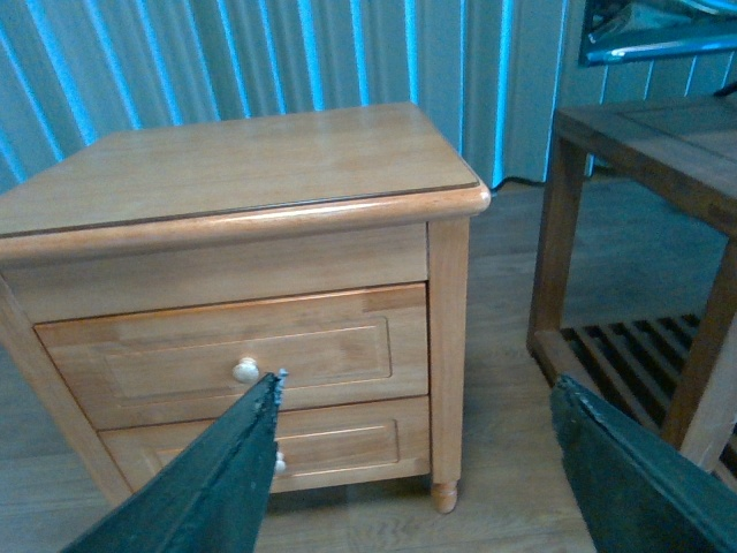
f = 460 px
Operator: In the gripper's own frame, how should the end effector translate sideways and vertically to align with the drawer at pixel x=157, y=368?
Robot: 22.4cm left, 23.7cm down
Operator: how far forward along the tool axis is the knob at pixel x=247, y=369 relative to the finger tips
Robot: 26.9cm
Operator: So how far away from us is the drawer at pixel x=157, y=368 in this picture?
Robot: 46.1cm
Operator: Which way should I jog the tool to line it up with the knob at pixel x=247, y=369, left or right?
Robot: left
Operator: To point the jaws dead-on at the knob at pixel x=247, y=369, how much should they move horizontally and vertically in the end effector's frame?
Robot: 12.9cm left, 22.8cm down
